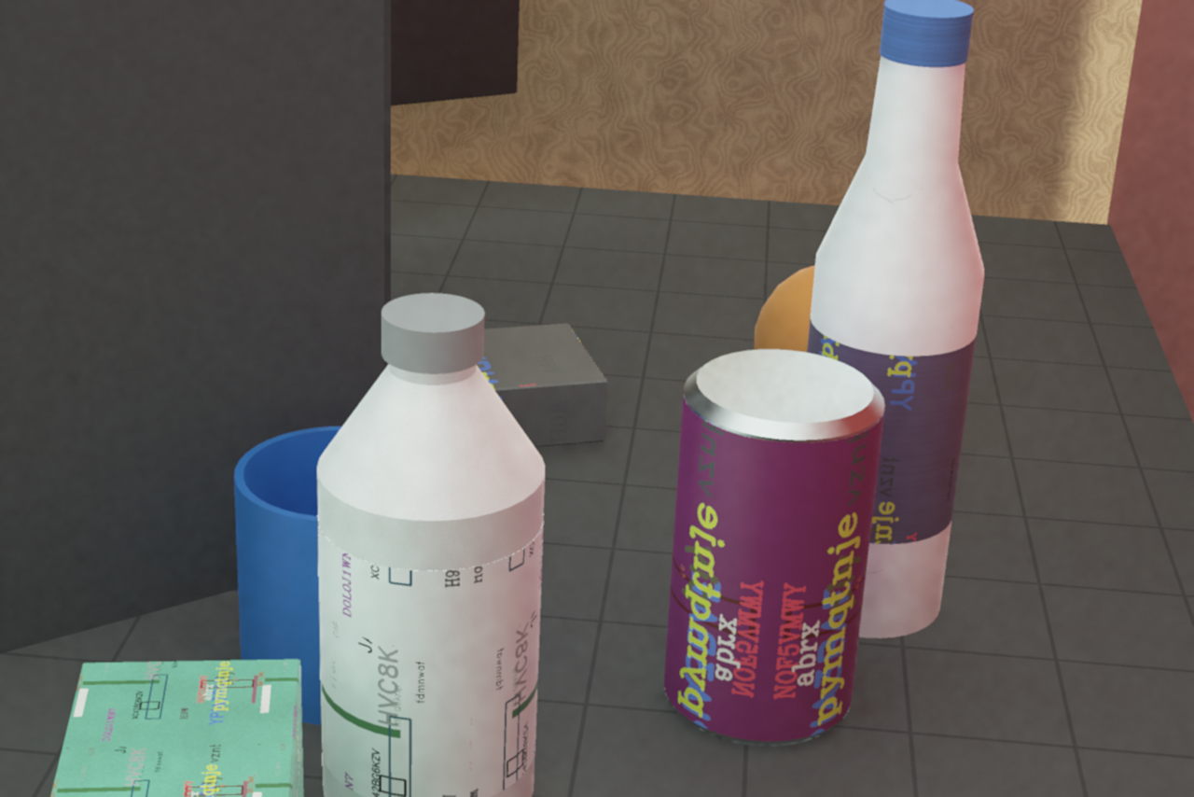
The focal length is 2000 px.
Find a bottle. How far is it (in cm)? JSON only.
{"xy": [430, 572], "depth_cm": 58.1}
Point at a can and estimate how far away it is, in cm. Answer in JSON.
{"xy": [770, 544], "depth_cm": 64.2}
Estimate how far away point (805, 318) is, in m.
0.872
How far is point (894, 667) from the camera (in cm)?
72.9
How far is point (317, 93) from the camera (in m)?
0.699
